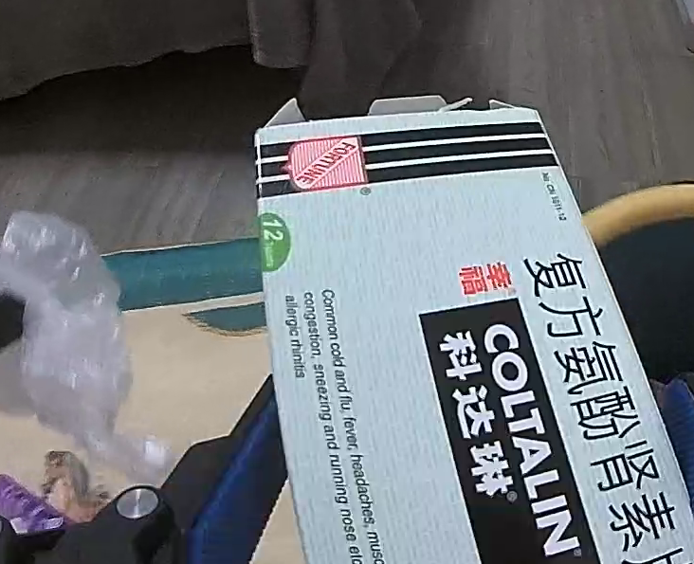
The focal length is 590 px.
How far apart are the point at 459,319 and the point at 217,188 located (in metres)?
0.731

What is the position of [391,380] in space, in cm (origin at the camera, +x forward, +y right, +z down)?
(10.2, 0.7, 1.7)

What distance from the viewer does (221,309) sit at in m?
0.378

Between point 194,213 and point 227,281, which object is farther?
point 194,213

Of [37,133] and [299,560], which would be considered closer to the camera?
[299,560]

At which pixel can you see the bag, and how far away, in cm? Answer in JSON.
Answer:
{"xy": [45, 321], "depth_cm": 16.7}

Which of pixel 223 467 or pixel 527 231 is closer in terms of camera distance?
pixel 223 467

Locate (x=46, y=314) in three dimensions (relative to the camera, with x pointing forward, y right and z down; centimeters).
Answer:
(16.9, -9.7, 1.1)

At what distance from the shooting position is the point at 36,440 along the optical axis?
364mm

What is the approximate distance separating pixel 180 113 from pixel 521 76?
0.552 meters

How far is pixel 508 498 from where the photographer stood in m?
0.091

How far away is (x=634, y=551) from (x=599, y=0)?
106.7 centimetres

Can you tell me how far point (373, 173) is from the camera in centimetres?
12.4

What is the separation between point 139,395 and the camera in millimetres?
364

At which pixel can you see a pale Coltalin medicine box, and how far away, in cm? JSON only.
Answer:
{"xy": [463, 378], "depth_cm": 10.1}

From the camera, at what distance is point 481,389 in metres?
0.100

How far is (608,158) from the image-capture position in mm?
688

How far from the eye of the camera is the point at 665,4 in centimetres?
86.9

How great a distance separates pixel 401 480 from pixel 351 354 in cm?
2.4
